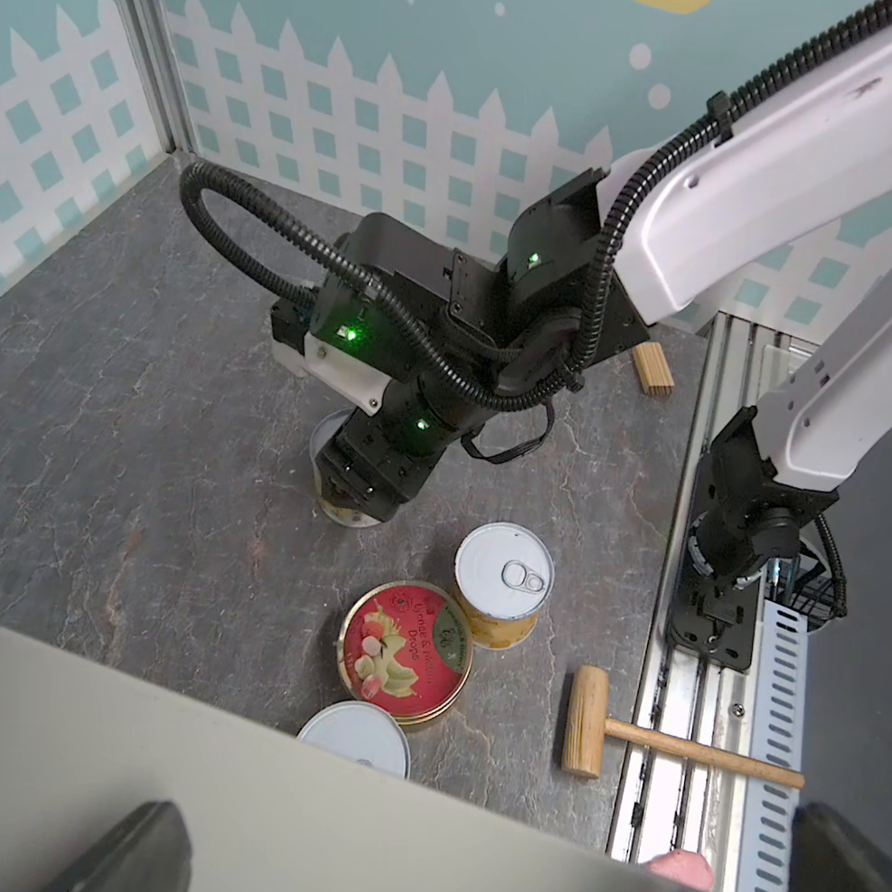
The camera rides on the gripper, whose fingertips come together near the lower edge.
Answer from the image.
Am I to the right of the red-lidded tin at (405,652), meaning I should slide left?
Yes
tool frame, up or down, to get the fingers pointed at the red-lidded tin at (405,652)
Down
